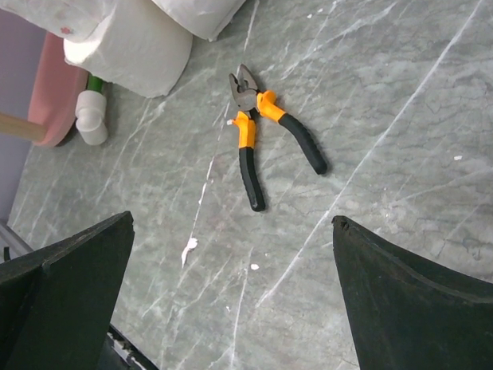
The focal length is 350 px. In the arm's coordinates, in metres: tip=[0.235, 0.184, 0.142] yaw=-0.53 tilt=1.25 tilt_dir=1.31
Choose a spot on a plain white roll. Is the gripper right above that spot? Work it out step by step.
Plain white roll: pixel (134, 51)
Going straight down, the gripper lands at: (351, 244)
Offset right in the picture ~ -0.186 m
Offset up in the picture ~ 0.204 m
Picture right, in the arm's axes = (cos(yaw), sin(yaw)) = (cos(-0.53), sin(-0.53)) = (0.863, -0.506)
Picture up, in the arm's axes = (-sin(yaw), cos(yaw)) = (0.506, 0.863)
Move = offset right * picture right + offset up * picture up = -0.186 * (0.863, -0.506) + 0.204 * (0.506, 0.863) = (-0.057, 0.270) m
Goal = tip + move = (0.235, 0.184) + (-0.057, 0.270) = (0.178, 0.454) m
Distance to move = sqrt((-0.057)**2 + 0.270**2) = 0.276 m
Lined up (within 0.02 m)? 0.276 >= 0.02, so no
